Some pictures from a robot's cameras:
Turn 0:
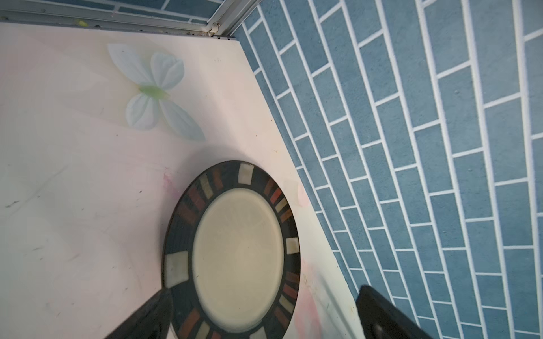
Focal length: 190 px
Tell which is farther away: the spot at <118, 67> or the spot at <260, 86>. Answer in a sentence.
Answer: Between the spot at <118, 67> and the spot at <260, 86>, the object deeper in the scene is the spot at <260, 86>.
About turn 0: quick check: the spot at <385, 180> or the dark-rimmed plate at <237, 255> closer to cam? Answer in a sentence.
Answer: Of the spot at <385, 180> and the dark-rimmed plate at <237, 255>, nearest the camera position is the dark-rimmed plate at <237, 255>.
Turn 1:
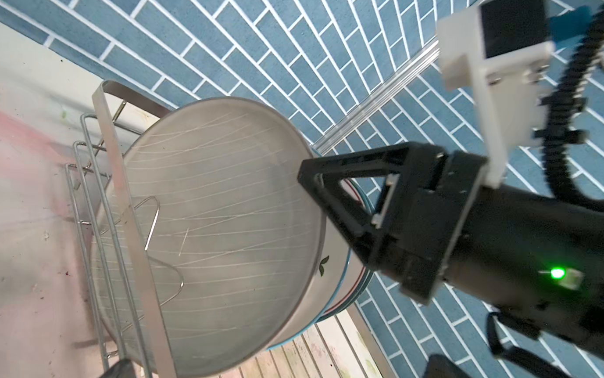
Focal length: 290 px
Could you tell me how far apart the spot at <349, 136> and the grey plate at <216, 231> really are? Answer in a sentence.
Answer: A string stretched from the spot at <349, 136> to the grey plate at <216, 231> would measure 28.0 in.
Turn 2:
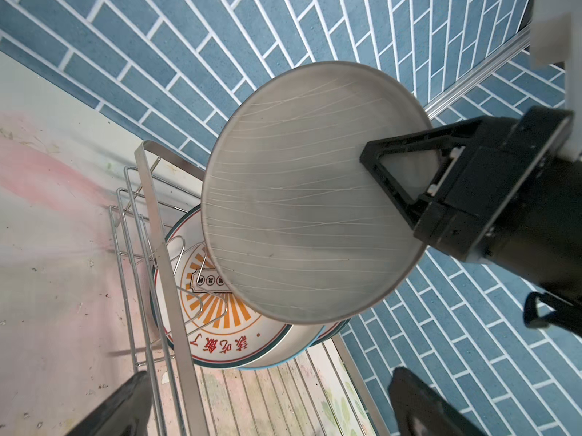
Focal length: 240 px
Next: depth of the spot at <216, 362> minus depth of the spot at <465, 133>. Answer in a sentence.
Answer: Depth-wise, the spot at <216, 362> exceeds the spot at <465, 133> by 3.0 in.
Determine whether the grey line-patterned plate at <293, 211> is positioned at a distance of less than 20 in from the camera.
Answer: yes
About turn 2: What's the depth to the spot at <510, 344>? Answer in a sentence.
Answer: The depth of the spot at <510, 344> is 23.0 in.
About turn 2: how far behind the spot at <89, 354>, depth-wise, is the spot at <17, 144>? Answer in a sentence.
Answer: The depth of the spot at <17, 144> exceeds that of the spot at <89, 354> by 2.3 in.
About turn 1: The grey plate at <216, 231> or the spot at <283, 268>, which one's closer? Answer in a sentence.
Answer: From the camera's viewpoint, the closer of the spot at <283, 268> and the grey plate at <216, 231> is the spot at <283, 268>.
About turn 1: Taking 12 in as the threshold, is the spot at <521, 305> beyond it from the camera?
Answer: no
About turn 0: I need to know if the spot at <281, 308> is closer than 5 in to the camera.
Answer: no
